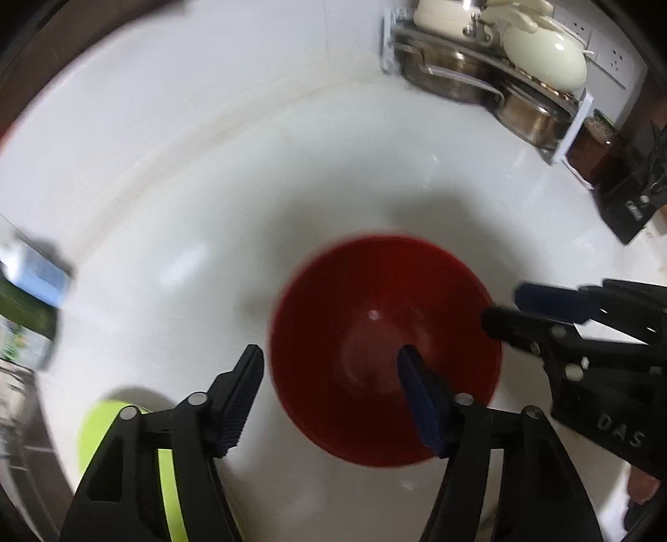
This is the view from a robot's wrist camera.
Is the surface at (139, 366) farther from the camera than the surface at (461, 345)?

yep

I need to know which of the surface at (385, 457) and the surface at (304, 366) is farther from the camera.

Farther: the surface at (304, 366)

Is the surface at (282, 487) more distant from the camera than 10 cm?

yep

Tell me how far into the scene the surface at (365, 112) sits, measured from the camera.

It's roughly 33.5 cm from the lens.

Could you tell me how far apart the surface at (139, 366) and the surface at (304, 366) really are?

My estimate is 19.3 cm.

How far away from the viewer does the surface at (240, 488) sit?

Depth: 15.2 cm.

